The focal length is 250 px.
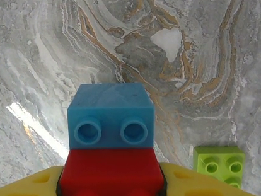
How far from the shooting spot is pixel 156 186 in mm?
77

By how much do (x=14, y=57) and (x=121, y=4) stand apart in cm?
7.8

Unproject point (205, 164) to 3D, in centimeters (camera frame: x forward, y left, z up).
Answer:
(17.2, -4.9, -4.4)

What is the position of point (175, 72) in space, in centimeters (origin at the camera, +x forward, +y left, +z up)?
(16.5, -2.9, 1.7)

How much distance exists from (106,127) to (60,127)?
0.296 ft

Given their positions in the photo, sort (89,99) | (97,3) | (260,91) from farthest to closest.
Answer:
1. (260,91)
2. (97,3)
3. (89,99)

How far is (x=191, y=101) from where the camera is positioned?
172mm

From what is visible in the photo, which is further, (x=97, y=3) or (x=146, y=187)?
(x=97, y=3)

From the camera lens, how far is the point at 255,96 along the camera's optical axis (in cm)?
17.4

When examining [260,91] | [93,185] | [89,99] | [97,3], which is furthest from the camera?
[260,91]

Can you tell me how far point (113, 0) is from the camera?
14.9 cm

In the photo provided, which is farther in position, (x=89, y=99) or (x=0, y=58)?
(x=0, y=58)

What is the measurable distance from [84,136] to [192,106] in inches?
4.03

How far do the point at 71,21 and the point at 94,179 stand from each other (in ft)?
0.353

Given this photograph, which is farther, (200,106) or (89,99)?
(200,106)

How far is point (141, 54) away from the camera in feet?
0.525

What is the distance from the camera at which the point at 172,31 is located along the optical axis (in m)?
0.157

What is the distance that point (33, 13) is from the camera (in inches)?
5.79

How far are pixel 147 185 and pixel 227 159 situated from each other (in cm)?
11.7

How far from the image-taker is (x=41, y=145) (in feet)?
0.568

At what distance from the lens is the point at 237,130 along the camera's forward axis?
180 millimetres

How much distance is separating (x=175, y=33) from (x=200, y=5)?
0.072 feet

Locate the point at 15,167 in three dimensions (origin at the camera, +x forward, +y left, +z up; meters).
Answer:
(0.177, 0.085, -0.052)
